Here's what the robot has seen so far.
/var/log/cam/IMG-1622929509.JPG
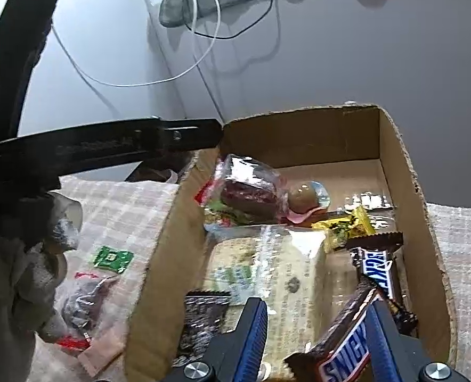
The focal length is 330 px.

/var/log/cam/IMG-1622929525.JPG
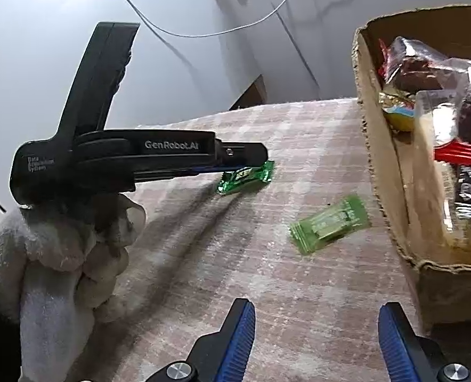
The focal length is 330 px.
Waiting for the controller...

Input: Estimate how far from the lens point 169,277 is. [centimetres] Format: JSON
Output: {"value_cm": 22.8}
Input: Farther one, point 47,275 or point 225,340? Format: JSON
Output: {"value": "point 47,275"}
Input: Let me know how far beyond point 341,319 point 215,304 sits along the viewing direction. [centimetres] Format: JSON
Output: {"value_cm": 4.6}
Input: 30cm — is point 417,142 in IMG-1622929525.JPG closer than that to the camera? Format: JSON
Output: {"value": true}
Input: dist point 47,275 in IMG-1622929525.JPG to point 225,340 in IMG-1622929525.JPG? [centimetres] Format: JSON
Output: {"value_cm": 13.4}
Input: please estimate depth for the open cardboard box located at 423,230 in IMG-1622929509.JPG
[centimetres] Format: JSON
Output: {"value_cm": 16.5}
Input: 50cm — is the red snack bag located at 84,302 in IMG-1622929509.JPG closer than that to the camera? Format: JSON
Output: {"value": true}
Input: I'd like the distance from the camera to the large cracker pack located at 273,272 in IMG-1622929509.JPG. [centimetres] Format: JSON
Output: {"value_cm": 19.4}
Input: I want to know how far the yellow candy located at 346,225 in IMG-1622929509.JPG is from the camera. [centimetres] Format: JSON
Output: {"value_cm": 24.0}
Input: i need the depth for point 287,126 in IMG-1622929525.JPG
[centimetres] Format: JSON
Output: {"value_cm": 29.3}
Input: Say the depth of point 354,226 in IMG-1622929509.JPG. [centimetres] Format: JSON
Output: {"value_cm": 23.3}
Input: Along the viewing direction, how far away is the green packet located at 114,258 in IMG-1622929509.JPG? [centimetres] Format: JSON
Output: {"value_cm": 31.2}
